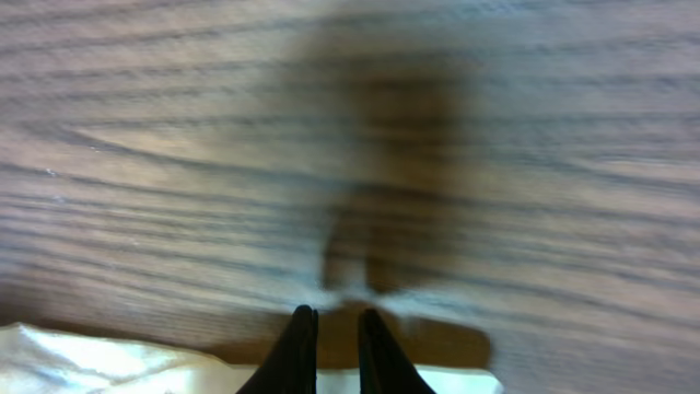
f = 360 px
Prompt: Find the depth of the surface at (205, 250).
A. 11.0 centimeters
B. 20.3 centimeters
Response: A.

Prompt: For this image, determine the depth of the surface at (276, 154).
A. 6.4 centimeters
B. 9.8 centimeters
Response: B.

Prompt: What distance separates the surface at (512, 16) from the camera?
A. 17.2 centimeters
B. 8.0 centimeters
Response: B.

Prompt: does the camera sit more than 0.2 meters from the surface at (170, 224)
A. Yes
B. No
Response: B.

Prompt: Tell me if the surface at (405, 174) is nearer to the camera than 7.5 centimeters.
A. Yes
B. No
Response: B.

